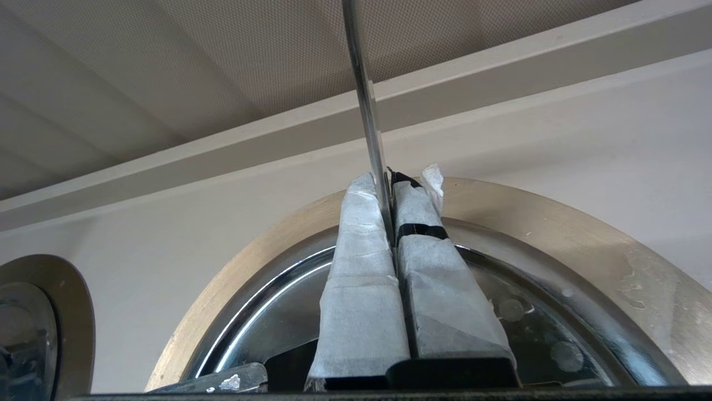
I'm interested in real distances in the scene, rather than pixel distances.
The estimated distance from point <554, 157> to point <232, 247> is 203 mm.
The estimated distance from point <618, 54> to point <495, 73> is 59 mm.
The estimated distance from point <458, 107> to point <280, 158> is 126 mm.
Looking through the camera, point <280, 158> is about 258 mm away.
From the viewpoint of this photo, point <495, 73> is 193 mm away.
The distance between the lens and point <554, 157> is 183 mm.
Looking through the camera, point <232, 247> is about 245 mm away.
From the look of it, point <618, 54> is 181 mm from the camera.
